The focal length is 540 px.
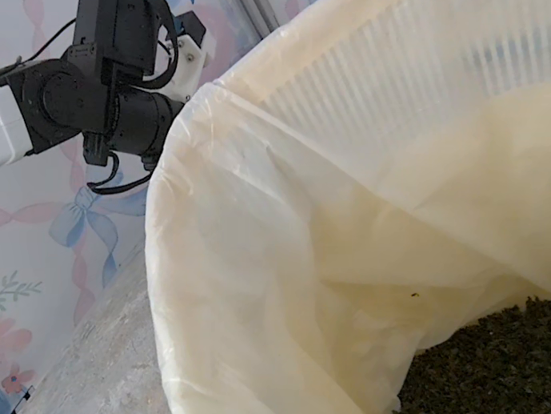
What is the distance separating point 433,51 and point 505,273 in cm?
18.3

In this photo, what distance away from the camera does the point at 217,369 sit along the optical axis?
21.4 cm

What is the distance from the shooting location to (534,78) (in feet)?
1.074

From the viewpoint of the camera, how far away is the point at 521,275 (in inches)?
16.66

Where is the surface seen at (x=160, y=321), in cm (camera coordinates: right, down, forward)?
(-4.8, 4.4, 21.3)

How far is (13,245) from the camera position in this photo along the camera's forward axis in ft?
2.298

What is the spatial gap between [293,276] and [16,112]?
0.235 meters

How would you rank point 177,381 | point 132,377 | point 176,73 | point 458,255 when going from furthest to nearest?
point 132,377 → point 176,73 → point 458,255 → point 177,381

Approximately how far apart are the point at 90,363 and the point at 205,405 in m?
0.551

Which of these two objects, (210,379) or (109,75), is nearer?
(210,379)

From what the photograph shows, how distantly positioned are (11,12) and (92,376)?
430 mm

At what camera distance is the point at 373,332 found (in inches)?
16.54

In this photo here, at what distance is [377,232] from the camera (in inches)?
14.30

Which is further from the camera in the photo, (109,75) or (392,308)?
(109,75)

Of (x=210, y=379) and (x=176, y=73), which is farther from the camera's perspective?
(x=176, y=73)

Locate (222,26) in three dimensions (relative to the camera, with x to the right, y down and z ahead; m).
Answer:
(-0.090, -0.258, 0.886)

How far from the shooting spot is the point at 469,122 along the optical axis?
34.3 centimetres

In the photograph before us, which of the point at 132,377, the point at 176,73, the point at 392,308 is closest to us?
the point at 392,308

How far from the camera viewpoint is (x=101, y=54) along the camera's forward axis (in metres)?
0.451

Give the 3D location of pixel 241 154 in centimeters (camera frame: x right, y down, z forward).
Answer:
(-2.1, -2.5, 30.0)

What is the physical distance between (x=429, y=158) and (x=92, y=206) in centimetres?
56.4

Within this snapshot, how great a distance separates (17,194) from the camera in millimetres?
695

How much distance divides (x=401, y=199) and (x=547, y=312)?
0.176 meters
